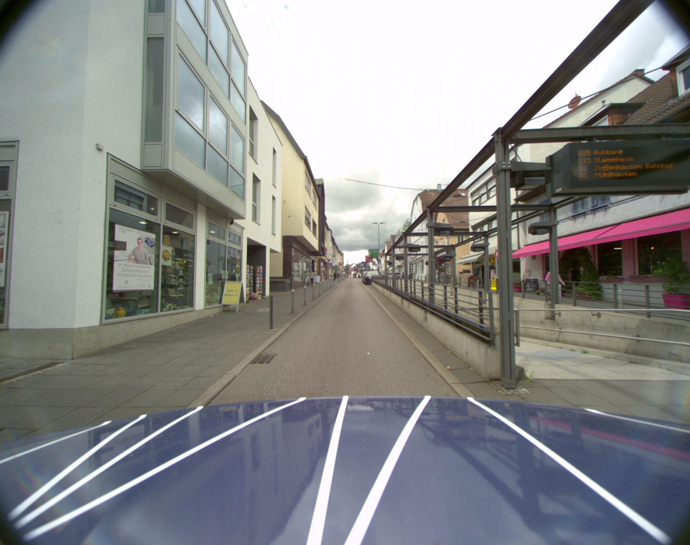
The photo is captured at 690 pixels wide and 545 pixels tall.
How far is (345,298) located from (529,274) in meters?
12.8

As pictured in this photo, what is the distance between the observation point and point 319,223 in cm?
2848

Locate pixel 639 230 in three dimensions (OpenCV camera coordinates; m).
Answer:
(10.81, -1.65, 8.92)

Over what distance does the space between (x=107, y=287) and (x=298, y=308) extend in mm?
6781

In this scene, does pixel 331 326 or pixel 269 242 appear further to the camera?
pixel 269 242

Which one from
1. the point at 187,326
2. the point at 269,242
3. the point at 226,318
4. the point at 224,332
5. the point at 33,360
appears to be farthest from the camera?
the point at 269,242

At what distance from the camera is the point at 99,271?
4.63 m

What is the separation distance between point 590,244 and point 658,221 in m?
2.08

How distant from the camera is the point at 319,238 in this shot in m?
28.4

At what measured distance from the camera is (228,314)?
29.9 feet

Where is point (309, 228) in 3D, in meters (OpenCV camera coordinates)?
(-3.55, -4.53, 23.34)

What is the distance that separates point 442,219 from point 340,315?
28584 mm

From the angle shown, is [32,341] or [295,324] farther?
[295,324]

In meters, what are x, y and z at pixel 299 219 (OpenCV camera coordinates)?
(-3.77, -4.45, 19.54)

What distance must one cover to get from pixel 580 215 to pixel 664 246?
23.6 ft

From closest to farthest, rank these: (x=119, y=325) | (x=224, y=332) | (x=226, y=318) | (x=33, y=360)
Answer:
(x=33, y=360) → (x=119, y=325) → (x=224, y=332) → (x=226, y=318)

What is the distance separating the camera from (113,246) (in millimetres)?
4914

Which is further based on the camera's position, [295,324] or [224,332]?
[295,324]

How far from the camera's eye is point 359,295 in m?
14.9

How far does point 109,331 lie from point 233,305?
407 centimetres

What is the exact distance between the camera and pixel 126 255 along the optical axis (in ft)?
17.1

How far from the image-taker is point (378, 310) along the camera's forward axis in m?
9.47

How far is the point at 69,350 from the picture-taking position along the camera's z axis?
13.6ft
